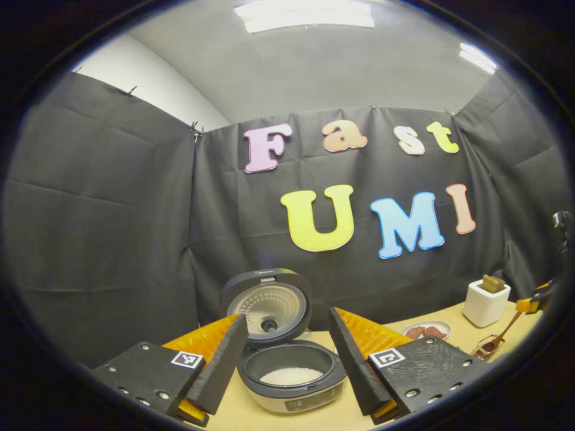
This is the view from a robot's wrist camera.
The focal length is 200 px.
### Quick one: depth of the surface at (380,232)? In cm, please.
81.2 cm

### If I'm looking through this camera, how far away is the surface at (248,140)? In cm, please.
107.7 cm

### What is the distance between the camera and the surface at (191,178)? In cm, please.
106.8 cm

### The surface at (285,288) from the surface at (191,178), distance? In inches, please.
39.1 in

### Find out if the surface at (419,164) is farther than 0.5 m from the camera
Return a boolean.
True

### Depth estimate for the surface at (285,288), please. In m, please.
0.411 m

